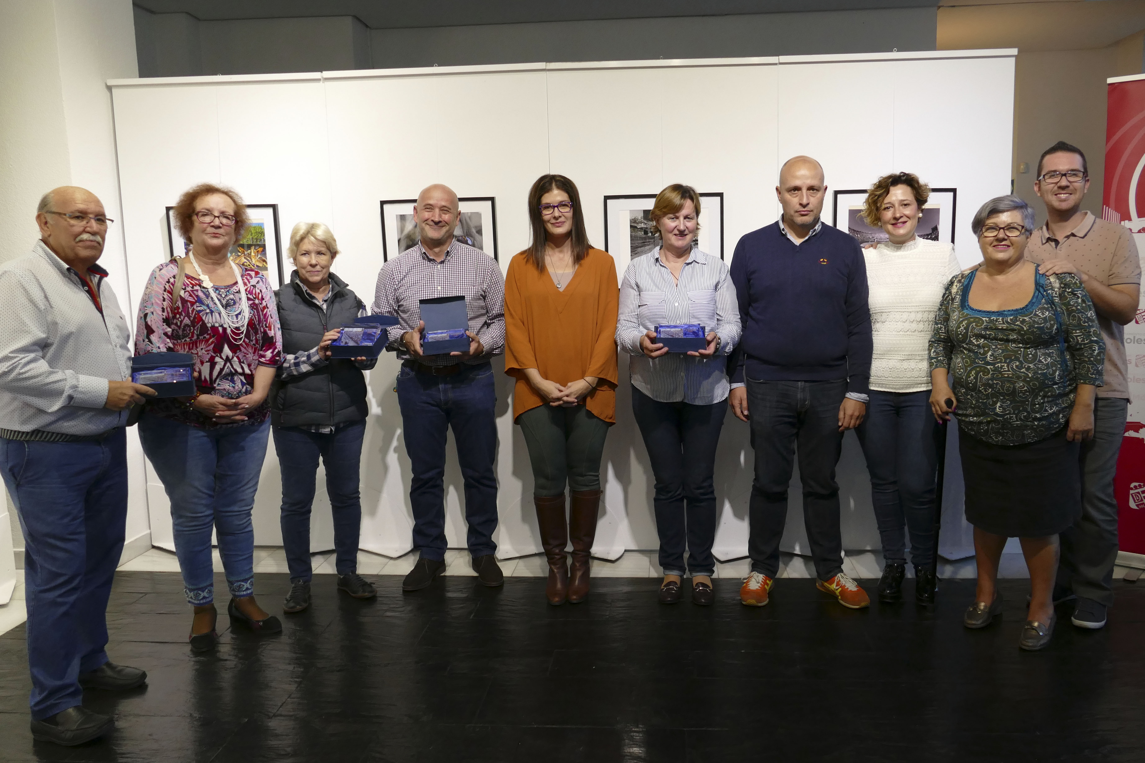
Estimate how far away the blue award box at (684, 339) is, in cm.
290.0
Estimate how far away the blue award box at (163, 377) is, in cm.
254.2
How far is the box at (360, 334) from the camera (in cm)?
307.7
